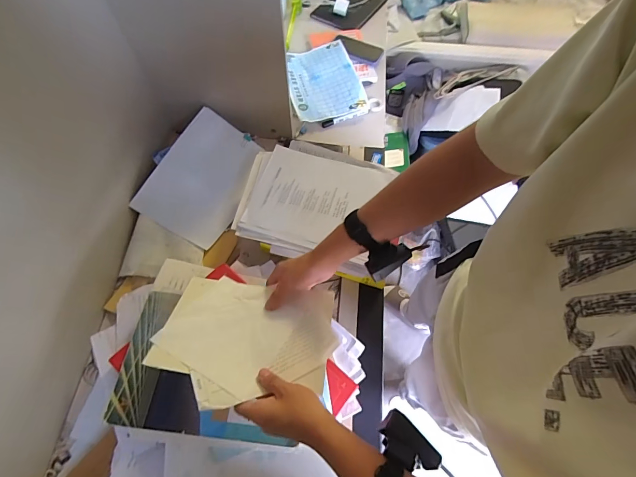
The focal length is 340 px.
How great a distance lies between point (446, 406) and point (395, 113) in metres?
1.38

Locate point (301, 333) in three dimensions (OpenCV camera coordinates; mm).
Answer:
(-25, 146, 525)

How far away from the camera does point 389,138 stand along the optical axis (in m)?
1.52

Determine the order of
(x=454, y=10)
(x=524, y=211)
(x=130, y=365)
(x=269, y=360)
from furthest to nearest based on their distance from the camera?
(x=454, y=10) > (x=130, y=365) > (x=269, y=360) > (x=524, y=211)

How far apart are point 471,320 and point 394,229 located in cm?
15.4

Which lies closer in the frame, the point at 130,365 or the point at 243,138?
the point at 130,365

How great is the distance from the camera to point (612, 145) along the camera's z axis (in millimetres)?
241

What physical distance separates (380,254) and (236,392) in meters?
0.28

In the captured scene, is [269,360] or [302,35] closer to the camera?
[269,360]

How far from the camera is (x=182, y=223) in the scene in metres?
0.83

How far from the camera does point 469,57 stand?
4.934ft

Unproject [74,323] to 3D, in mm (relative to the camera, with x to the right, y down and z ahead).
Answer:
(-468, 164, 658)

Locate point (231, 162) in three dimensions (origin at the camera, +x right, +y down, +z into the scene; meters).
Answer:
(-0.213, -0.188, 0.849)

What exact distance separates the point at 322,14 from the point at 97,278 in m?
1.07

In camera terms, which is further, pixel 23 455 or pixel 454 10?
pixel 454 10

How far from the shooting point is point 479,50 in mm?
1494

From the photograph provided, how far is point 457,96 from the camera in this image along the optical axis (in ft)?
4.75

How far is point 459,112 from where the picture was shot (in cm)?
139.6

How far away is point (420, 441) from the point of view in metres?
0.39

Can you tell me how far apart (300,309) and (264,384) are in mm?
129

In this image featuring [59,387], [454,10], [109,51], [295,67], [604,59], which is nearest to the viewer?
[604,59]

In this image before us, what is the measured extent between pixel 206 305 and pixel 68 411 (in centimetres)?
36.7

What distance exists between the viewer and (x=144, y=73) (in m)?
0.78
